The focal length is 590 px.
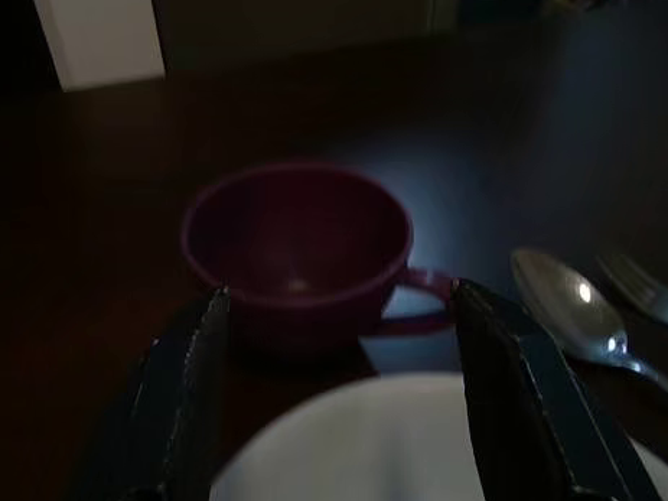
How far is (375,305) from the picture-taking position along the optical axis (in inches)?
8.81

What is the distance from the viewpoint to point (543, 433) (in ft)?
0.24

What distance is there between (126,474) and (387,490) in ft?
0.48

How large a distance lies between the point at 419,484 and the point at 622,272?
0.18 m

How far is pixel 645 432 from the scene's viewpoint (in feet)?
0.78

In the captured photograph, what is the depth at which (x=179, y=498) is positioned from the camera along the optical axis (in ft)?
0.23

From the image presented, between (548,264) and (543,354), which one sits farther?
(548,264)

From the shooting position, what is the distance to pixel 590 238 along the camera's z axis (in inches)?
13.23

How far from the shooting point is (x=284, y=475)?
0.610 ft

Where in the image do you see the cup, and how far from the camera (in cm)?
[296,247], 28.6 cm

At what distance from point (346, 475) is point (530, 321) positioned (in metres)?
0.12

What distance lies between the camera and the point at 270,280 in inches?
11.08

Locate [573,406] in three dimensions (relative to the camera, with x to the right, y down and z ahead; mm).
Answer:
(29, 19, 75)

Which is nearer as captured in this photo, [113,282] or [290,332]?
[290,332]

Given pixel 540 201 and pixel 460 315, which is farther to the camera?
pixel 540 201

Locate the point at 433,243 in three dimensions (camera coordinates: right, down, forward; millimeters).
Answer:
(55, -4, 333)

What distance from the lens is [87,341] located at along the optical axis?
0.893 feet

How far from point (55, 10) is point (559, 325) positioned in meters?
0.80
